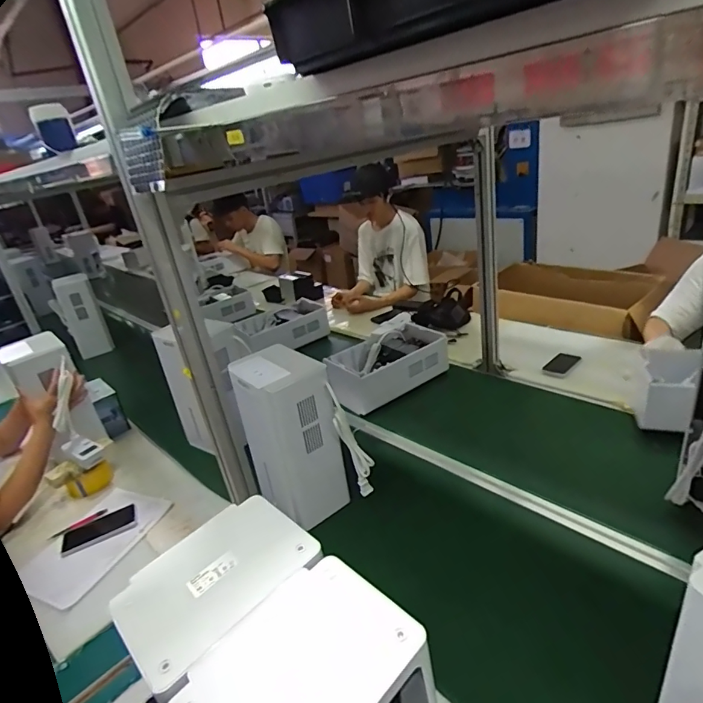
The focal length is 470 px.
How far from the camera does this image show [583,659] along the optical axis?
791mm

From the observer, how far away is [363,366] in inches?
58.27

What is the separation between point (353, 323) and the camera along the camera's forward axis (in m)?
2.038

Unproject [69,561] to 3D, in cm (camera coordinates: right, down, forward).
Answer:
(-61.8, 46.1, 102.0)

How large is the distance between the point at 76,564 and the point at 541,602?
0.962m

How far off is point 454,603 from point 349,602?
1.927ft

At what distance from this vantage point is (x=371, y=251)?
2.352 m

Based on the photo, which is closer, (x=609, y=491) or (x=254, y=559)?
(x=254, y=559)

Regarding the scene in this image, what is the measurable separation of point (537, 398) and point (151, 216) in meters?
1.116

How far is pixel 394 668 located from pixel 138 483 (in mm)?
1058

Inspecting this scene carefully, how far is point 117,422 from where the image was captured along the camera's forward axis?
1.521 meters

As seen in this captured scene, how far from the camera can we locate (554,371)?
1403mm

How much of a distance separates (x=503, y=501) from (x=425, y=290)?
1.422 metres

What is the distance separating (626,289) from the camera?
5.865 feet

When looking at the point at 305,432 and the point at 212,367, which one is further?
the point at 212,367

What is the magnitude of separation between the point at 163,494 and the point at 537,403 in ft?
3.456

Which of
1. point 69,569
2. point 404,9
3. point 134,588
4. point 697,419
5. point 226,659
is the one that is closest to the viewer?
point 404,9

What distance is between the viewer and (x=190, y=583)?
0.487 metres

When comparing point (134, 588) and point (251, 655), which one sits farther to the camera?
point (134, 588)

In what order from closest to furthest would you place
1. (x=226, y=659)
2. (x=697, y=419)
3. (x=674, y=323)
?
(x=226, y=659) < (x=697, y=419) < (x=674, y=323)

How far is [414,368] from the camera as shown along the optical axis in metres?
1.417

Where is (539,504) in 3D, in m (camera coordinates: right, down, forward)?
(0.393, 0.321, 0.975)

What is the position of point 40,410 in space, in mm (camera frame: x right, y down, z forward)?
(-816, 156, 1219)
